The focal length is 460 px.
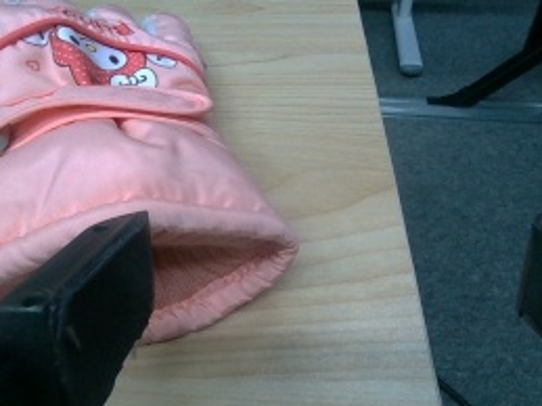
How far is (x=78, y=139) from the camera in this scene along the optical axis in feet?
0.400

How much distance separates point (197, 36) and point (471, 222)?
91.0cm

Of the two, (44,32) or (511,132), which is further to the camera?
(511,132)

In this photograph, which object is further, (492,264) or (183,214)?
(492,264)

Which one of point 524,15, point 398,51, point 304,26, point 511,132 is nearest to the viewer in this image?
point 304,26

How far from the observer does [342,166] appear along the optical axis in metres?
0.186

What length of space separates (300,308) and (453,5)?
194.5 cm

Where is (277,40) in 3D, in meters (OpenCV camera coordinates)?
(0.004, -0.093, 0.263)

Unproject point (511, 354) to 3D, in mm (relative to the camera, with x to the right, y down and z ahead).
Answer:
(441, 278, 802)

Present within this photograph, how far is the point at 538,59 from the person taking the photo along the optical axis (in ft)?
3.567

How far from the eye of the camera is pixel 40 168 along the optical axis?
0.117 m

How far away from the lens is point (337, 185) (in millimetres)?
178

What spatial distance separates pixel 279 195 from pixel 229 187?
5.2 centimetres

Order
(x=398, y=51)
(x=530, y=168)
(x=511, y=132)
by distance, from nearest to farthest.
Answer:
(x=530, y=168) < (x=511, y=132) < (x=398, y=51)

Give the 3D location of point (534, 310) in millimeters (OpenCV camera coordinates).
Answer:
(52, 21, 87)

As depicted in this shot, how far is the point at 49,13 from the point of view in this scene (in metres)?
0.170

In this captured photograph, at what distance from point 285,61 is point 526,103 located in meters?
1.279

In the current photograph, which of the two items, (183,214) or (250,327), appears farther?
(250,327)

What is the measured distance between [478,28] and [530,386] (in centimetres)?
131.9

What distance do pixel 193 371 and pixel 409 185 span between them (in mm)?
1047

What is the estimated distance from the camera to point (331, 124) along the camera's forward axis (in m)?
0.206

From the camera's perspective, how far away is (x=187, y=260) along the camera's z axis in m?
0.136

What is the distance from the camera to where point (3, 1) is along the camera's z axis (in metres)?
0.185
